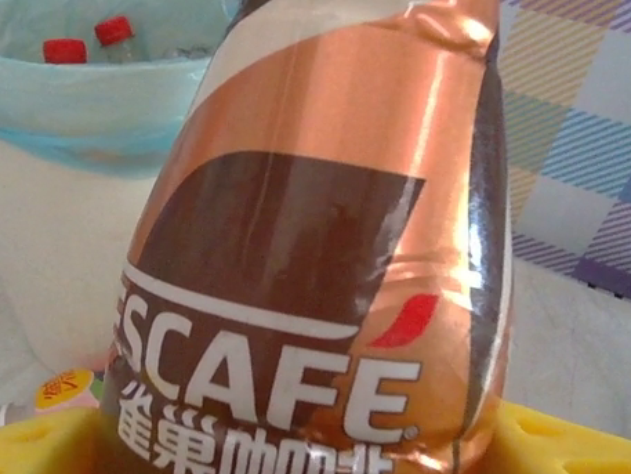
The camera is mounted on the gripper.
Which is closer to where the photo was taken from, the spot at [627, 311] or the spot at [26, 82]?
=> the spot at [26, 82]
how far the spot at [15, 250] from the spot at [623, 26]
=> 23.0 in
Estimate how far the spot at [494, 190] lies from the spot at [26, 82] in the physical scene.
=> 9.5 in
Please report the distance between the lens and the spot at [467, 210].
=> 2.4 in
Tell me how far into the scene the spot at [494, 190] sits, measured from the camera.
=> 2.6 in
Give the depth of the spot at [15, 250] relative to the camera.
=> 13.7 in
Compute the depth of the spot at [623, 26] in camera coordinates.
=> 21.7 in
